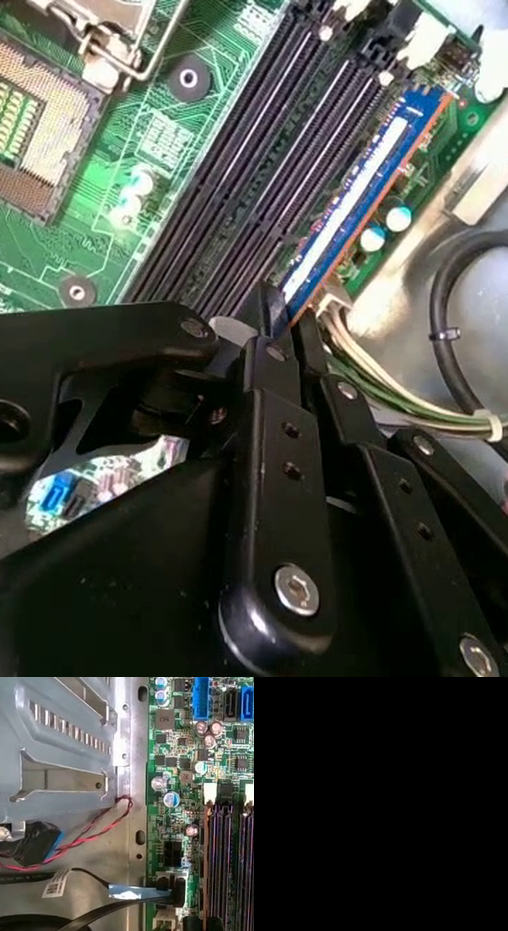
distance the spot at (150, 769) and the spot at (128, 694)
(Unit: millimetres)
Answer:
approx. 49 mm
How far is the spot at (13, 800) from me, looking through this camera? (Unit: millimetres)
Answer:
approx. 92 mm
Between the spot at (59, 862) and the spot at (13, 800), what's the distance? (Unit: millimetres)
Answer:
approx. 129 mm
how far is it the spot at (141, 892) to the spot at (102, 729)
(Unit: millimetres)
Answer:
approx. 86 mm
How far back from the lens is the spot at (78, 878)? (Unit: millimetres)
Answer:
approx. 210 mm
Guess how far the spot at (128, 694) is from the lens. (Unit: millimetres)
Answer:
approx. 203 mm
